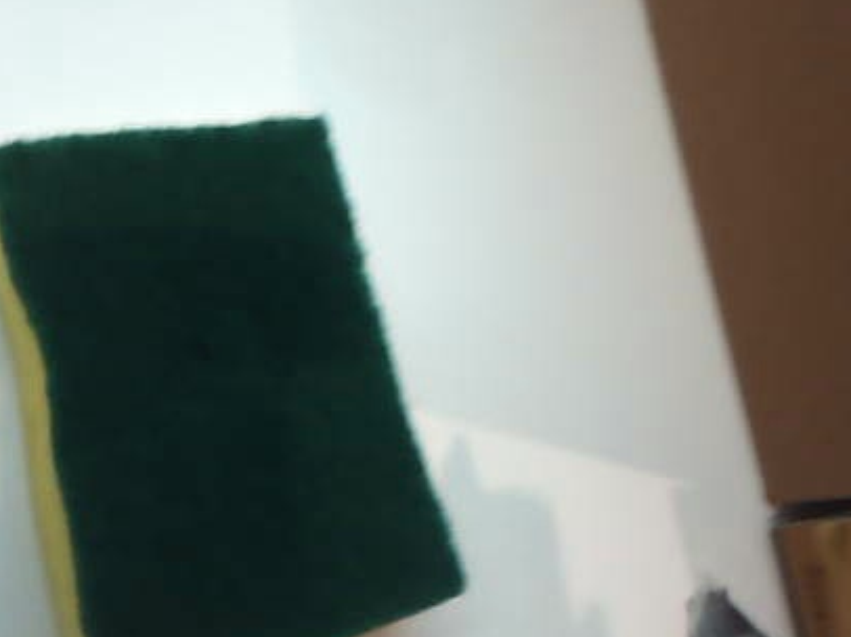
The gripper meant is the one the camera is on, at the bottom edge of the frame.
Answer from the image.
How far would my fingertips travel in a straight line to get to the sponge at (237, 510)?
A) 78 mm
B) 54 mm
C) 38 mm
-> A
